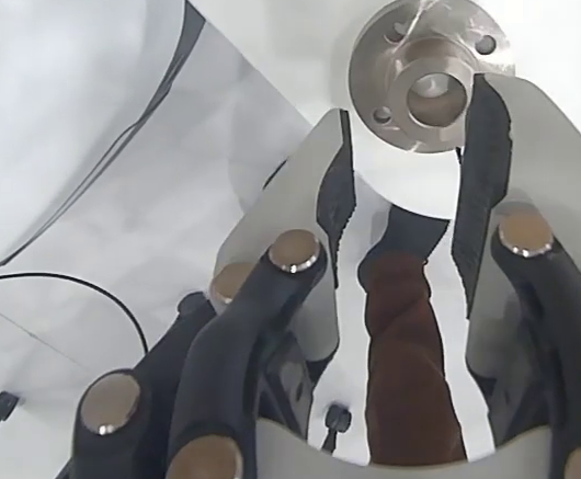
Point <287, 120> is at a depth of 0.860 m.
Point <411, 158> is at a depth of 0.187 m.
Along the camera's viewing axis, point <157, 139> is 0.906 m out.
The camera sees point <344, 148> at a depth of 0.110 m.
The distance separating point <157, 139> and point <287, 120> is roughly 0.212 m.
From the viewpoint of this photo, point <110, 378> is 0.082 m away.
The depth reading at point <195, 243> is 1.038 m.
